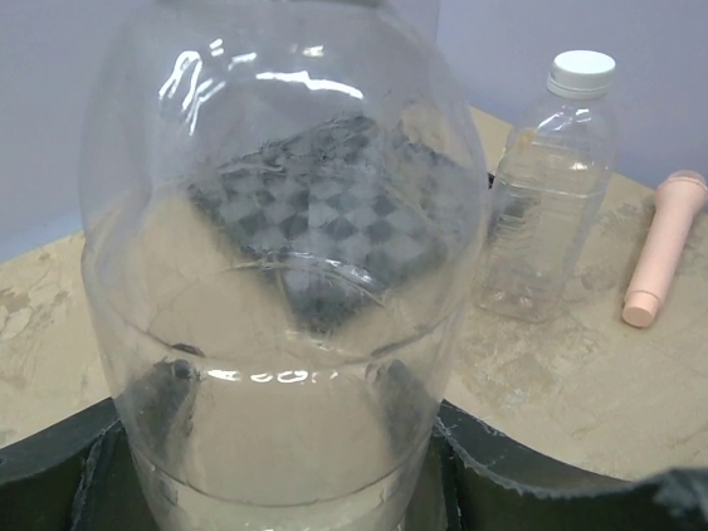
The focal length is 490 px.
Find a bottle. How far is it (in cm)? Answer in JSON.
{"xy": [555, 167], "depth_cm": 35.4}
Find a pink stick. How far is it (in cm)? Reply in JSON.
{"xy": [680, 195], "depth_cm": 52.3}
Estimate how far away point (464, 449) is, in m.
0.081
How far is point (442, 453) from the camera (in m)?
0.083
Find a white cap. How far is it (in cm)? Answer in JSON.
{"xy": [580, 76], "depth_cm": 31.9}
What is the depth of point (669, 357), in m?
0.427
